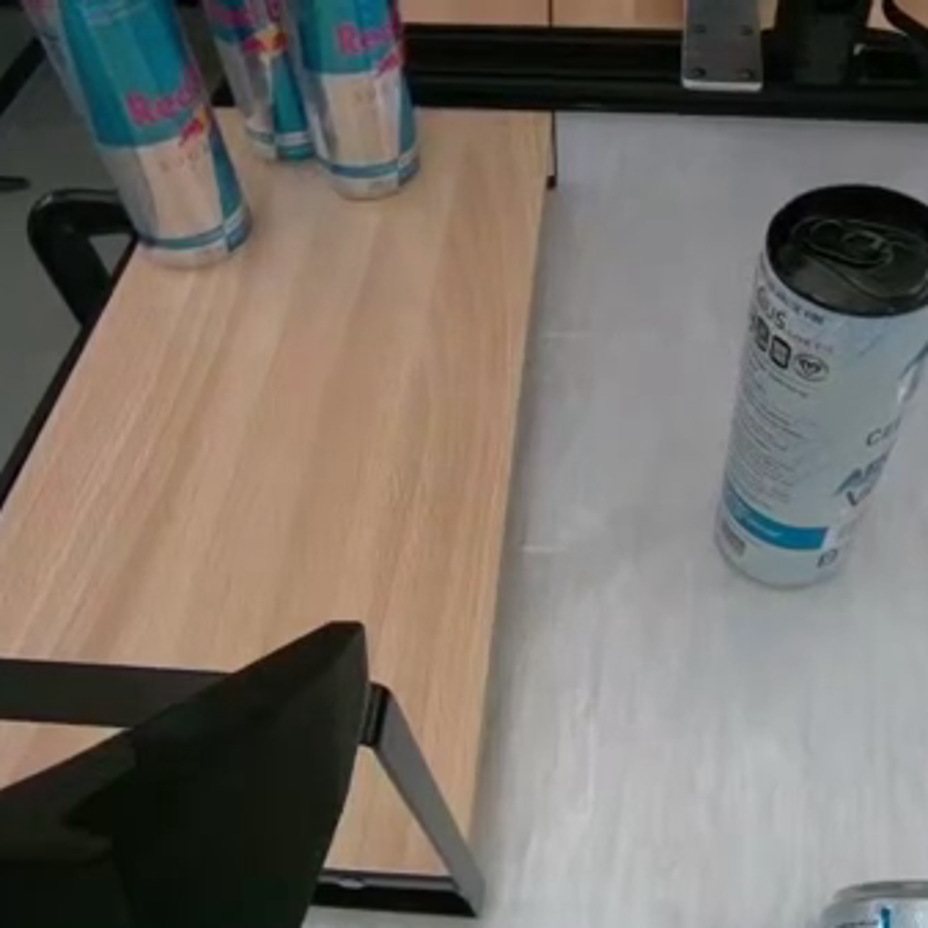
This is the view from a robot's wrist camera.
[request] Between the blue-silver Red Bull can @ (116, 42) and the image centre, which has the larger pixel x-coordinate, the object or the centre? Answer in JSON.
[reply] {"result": "the centre"}
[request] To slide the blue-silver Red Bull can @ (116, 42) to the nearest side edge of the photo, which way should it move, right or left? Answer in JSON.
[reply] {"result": "left"}
